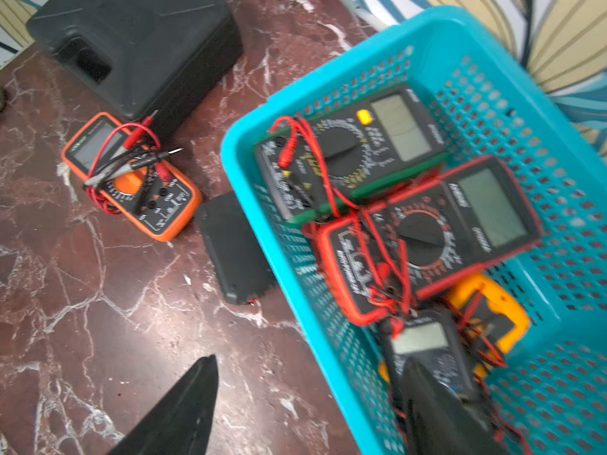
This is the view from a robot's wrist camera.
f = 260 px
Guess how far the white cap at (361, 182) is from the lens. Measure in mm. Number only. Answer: Not in frame.
What is the distance between the surface at (326, 281) and the surface at (210, 392), measured point to point, in mm? Number only. Answer: 160
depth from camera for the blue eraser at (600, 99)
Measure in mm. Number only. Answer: Blue eraser not visible.
please estimate depth for the dark multimeter at (424, 341)
Measure in mm. Number only. Answer: 217
Point to a yellow multimeter, then give the depth in mm. Answer: (499, 311), 238 mm
Does the photo show a red-cased multimeter? Answer: Yep.
